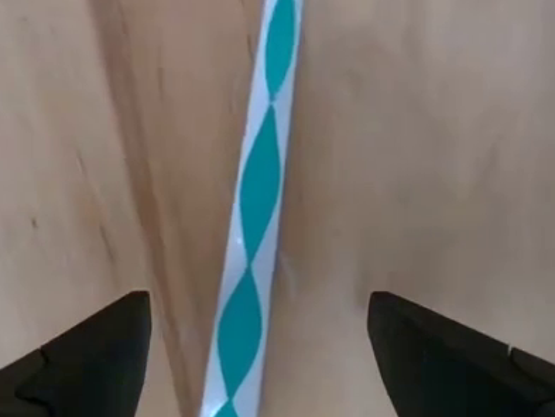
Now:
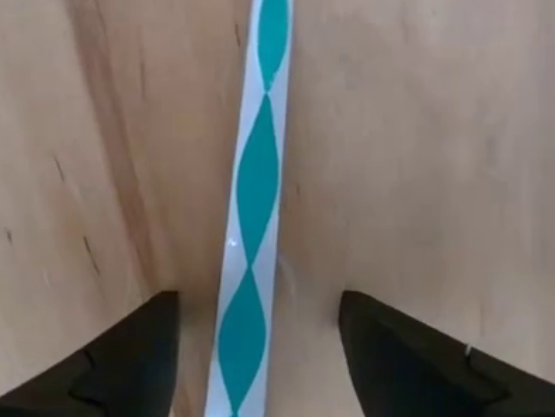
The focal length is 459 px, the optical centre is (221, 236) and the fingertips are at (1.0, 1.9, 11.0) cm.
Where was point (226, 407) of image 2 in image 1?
[222, 394]
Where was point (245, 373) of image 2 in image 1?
[241, 362]
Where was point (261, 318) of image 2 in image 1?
[258, 311]
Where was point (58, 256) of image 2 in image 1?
[77, 243]
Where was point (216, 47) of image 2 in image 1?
[229, 58]
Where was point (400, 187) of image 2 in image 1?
[396, 194]
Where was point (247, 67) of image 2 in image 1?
[254, 78]
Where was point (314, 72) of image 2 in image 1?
[320, 82]
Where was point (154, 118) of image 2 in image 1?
[170, 121]
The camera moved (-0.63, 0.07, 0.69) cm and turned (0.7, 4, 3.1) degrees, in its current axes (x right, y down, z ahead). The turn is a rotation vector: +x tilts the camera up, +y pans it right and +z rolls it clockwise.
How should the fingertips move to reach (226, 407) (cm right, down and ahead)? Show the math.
Match in image 1: (222, 394)
Lens distortion: small
With the camera's turn undone = (222, 394) rotated by (-0.7, -4, -3.1) degrees = (199, 401)
Shift in x = 199 − 226 = -27 px
Pixels from centre = 199 − 221 = -22 px
Depth = (focal length × move right − pixels from centre × move ahead) ÷ shift = (459 × (-0.63) − (-22) × 0.69) ÷ (-27) = (-289.17 − (-15.18)) ÷ (-27) = -273.99 ÷ (-27) = 10.1 cm
Right of the camera = (x − centre x) × depth ÷ focal length = (226 − 221) × 10.1 ÷ 459 = 0.1 cm
Down from the camera = (y − centre y) × depth ÷ focal length = (407 − 236) × 10.1 ÷ 459 = 3.8 cm
From the fingertips = (right, down, depth) − fingertips = (0.1, 3.8, 10.1) − (1.0, 1.9, 11.0) = (-0.9, 1.9, -0.9) cm
Between the fingers? maybe
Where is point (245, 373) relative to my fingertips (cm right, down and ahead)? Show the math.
Match in image 1: (241, 362)
Lens distortion: small
With the camera's turn undone = (241, 362) rotated by (-0.7, -4, -3.1) degrees = (216, 368)
Shift in x = 216 − 245 = -29 px
Pixels from centre = 216 − 221 = -5 px
Depth = (focal length × move right − pixels from centre × move ahead) ÷ shift = (459 × (-0.63) − (-5) × 0.69) ÷ (-29) = (-289.17 − (-3.45)) ÷ (-29) = -285.72 ÷ (-29) = 9.9 cm
Right of the camera = (x − centre x) × depth ÷ focal length = (245 − 221) × 9.9 ÷ 459 = 0.5 cm
Down from the camera = (y − centre y) × depth ÷ focal length = (373 − 236) × 9.9 ÷ 459 = 3.0 cm
From the fingertips = (right, down, depth) − fingertips = (0.5, 3.0, 9.9) − (1.0, 1.9, 11.0) = (-0.5, 1.1, -1.1) cm
Between the fingers? yes
